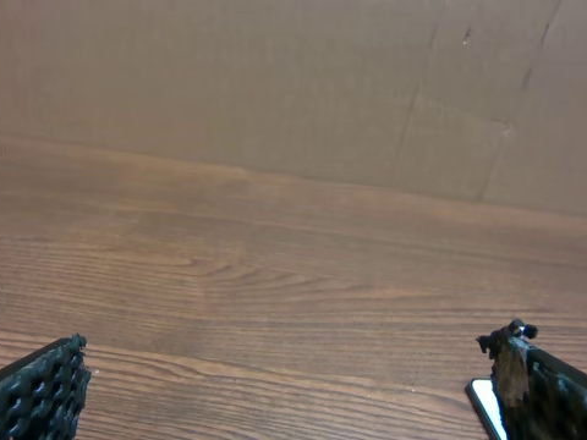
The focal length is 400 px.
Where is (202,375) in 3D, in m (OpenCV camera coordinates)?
(-0.066, 0.113, 0.285)

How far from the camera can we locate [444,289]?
42.1cm

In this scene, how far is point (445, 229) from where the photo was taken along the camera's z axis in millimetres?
541

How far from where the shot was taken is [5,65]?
22.03 inches

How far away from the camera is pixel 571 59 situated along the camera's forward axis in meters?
0.55

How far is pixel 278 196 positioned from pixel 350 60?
213 millimetres

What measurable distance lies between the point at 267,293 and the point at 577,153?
0.54 meters

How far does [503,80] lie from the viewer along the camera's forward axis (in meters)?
0.56

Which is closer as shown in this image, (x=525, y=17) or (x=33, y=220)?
(x=33, y=220)

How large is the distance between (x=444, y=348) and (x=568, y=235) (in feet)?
1.18

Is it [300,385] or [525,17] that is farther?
[525,17]

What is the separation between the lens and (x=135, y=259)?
0.39 m

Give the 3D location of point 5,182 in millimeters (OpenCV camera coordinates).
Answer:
(-360, -47, 477)

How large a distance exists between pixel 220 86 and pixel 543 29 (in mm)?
440

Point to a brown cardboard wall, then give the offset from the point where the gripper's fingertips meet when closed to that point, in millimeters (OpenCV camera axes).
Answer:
(252, 86), offset (-54, -226, 474)

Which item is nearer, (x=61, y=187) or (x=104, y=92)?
(x=61, y=187)

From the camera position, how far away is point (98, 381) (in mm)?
267

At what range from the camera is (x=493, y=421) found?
0.29 m
